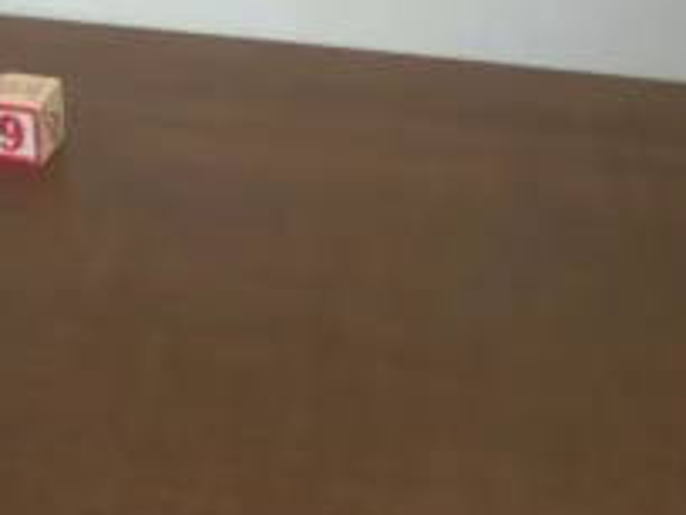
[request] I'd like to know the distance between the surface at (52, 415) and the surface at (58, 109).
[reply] The surface at (52, 415) and the surface at (58, 109) sit about 183 millimeters from each other.
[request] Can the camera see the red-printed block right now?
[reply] Yes
